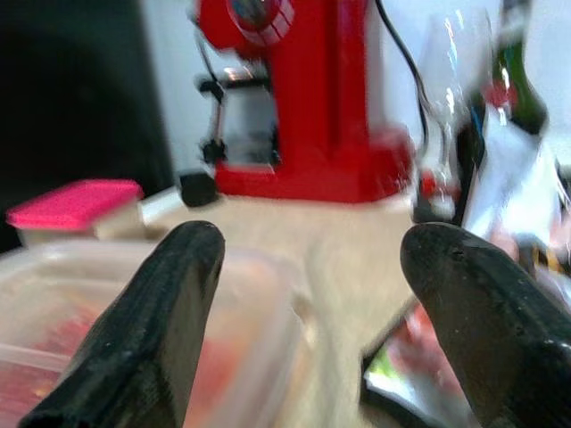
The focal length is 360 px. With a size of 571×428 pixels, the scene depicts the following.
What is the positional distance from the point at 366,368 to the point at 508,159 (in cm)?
15.2

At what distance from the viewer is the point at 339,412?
159 millimetres

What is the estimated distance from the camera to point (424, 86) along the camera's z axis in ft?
1.428

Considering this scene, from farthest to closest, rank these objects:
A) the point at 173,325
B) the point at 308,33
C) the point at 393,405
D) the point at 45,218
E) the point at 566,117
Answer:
the point at 566,117
the point at 308,33
the point at 45,218
the point at 393,405
the point at 173,325

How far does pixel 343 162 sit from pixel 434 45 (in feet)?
0.561

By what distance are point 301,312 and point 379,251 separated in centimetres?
10.9

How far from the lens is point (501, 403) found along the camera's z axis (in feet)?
0.209

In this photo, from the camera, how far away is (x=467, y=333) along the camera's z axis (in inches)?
2.81

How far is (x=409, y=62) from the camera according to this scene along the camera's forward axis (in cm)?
43.3

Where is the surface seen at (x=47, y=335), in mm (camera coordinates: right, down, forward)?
(-150, 81, 227)

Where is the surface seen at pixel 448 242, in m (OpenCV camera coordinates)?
(0.038, 0.008, 0.083)

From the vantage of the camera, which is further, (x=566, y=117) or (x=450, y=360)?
(x=566, y=117)

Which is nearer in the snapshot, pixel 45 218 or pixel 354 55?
pixel 45 218

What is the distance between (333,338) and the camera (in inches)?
8.04

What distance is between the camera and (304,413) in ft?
0.523

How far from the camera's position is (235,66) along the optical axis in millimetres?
659

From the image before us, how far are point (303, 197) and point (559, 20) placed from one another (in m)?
0.385

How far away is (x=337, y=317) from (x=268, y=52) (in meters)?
0.319

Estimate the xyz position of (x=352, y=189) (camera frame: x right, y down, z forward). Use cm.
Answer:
(7.9, -2.1, 41.1)

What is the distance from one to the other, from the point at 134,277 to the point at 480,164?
21.0cm

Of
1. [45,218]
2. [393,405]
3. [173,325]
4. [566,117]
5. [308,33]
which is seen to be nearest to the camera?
[173,325]

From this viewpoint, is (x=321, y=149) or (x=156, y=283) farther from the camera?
(x=321, y=149)

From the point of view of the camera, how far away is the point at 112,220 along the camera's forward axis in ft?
0.952
